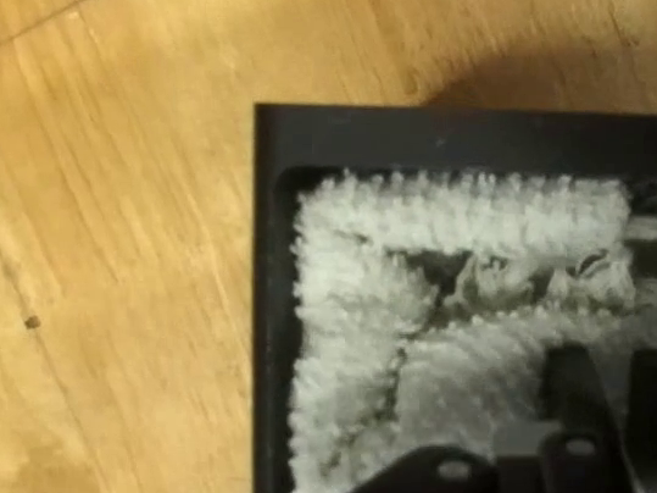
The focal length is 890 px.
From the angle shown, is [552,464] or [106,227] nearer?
[552,464]

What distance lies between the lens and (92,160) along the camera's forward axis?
0.31 m

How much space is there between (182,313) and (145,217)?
3.4cm

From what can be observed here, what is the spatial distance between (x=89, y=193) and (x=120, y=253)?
0.072 ft

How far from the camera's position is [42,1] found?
308 millimetres

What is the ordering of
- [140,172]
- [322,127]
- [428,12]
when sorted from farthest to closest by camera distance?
[140,172]
[428,12]
[322,127]

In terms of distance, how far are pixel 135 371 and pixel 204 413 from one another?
27 millimetres

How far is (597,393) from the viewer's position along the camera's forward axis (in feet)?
0.47

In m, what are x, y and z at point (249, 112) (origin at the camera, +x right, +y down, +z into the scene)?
(-0.024, -0.042, 0.293)

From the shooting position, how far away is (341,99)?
28.4 cm

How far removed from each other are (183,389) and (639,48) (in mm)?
185

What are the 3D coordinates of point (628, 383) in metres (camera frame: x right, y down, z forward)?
(0.055, 0.025, 0.157)

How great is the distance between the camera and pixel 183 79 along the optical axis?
0.978 feet

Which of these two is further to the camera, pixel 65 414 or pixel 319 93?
pixel 65 414

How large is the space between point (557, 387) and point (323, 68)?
0.16m

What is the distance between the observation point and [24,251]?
1.053ft

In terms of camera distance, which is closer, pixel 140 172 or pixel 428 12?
pixel 428 12

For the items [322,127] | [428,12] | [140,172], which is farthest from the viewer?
[140,172]

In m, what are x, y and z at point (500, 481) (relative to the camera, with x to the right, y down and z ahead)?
(0.024, 0.033, 0.123)

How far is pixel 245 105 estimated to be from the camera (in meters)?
0.29

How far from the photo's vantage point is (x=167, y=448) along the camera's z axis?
1.035 ft

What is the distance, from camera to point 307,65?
11.25 inches
